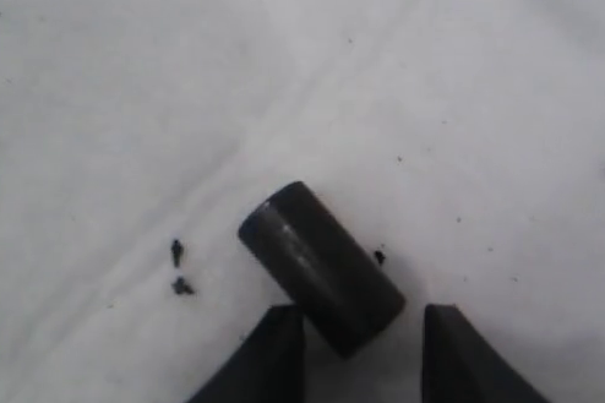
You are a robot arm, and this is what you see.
In reality, the sleeve seen at [321, 267] is 1.7 centimeters wide.
The maximum extent of the sleeve seen at [321, 267] is roughly 3.4 centimeters.
The desk seen at [527, 42] is at a depth of 15.5 centimeters.
From the lens, the sleeve seen at [321, 267] is about 11.6 centimeters away.
Going straight from the desk seen at [527, 42] to the sleeve seen at [321, 267] covers 8.2 centimeters.
